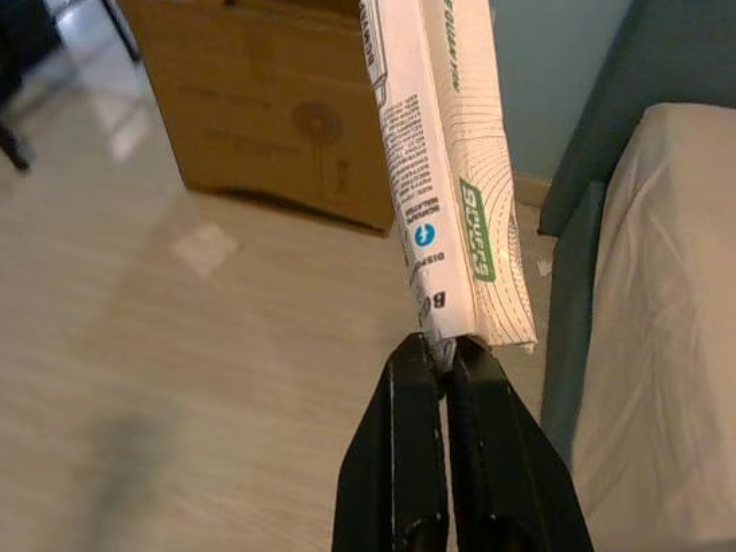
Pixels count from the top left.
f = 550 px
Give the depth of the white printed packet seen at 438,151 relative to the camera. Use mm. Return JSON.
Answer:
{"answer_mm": 106}
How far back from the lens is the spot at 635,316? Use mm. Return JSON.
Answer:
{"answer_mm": 573}
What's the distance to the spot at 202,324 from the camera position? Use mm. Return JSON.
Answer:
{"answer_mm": 935}
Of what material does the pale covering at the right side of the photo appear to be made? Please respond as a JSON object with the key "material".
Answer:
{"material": "fabric"}
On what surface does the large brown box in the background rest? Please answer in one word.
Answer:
Floor
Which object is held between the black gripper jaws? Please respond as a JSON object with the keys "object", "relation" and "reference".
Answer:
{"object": "white printed packet", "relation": "held between", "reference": "black gripper jaws"}
